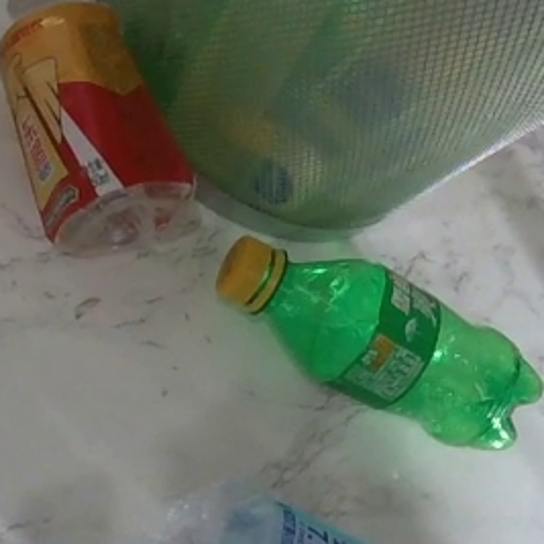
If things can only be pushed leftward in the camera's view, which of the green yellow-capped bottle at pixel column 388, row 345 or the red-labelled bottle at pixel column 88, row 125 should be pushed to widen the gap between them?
the red-labelled bottle
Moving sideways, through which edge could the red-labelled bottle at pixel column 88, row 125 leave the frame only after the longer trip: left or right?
right
